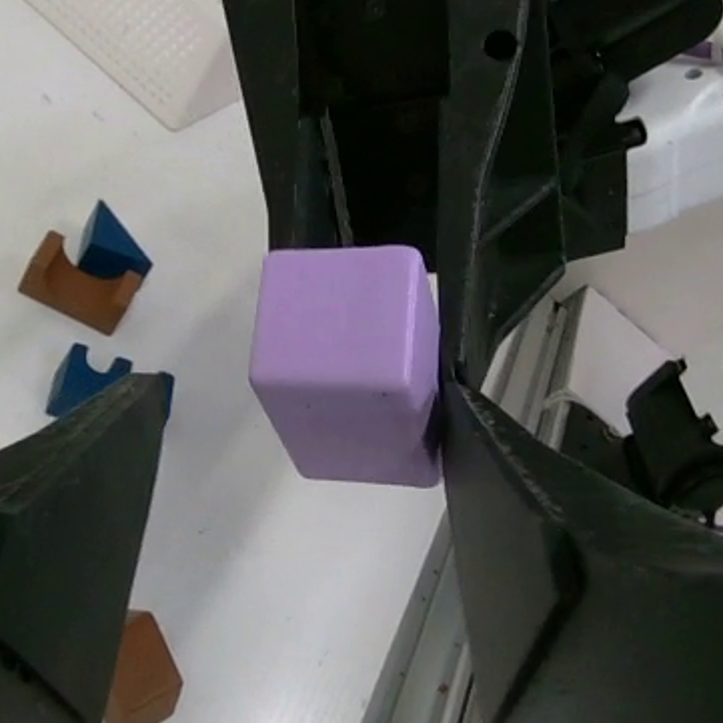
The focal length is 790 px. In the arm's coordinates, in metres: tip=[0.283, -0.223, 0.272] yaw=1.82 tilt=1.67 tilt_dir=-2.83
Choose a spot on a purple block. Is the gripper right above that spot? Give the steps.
Purple block: pixel (347, 363)
Where the gripper would land: (294, 399)
Offset right in the picture ≈ 0.001 m
Offset up in the picture ≈ -0.004 m
Picture right, in the arm's axes = (cos(yaw), sin(yaw)) = (cos(1.82), sin(1.82)) = (-0.247, 0.969)
Picture up, in the arm's axes = (-sin(yaw), cos(yaw)) = (-0.969, -0.247)
Move = offset right × picture right + offset up × picture up = 0.001 × (-0.247, 0.969) + (-0.004) × (-0.969, -0.247) = (0.004, 0.002) m
Target = tip + move = (0.283, -0.223) + (0.004, 0.002) = (0.287, -0.221) m
Length of the move = √(0.004² + 0.002²) = 0.004 m
Lined up (within 0.02 m)? 0.004 < 0.02, so yes
